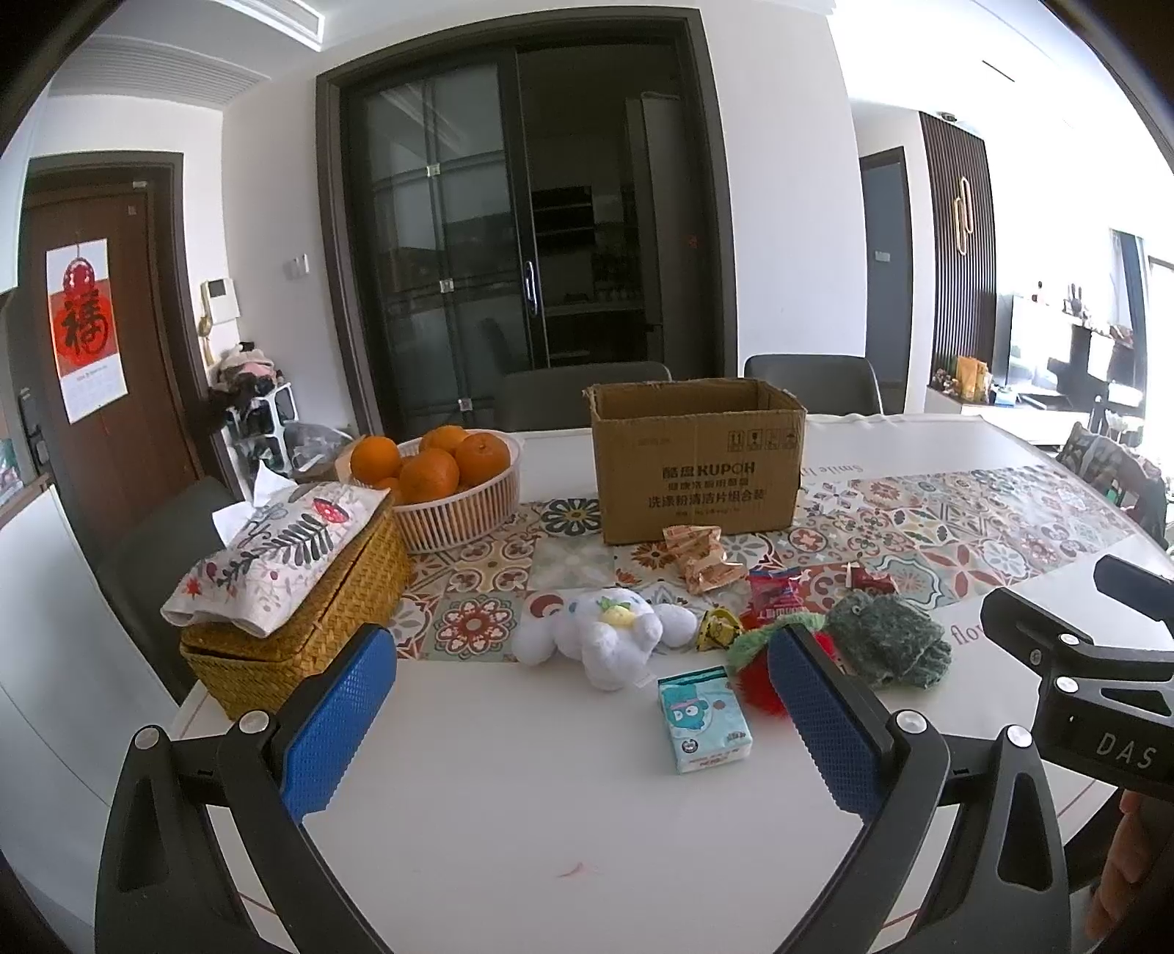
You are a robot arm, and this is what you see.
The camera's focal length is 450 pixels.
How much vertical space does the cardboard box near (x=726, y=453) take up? about 15.0 cm
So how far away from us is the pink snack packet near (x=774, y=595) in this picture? about 37.7 cm
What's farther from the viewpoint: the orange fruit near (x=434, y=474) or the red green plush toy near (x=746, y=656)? the orange fruit
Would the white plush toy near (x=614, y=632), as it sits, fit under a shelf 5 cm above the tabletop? no
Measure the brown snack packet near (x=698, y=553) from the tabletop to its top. about 3.3 cm
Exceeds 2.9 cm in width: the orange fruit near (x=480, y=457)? yes
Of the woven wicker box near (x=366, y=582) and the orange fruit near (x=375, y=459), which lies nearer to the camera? the woven wicker box
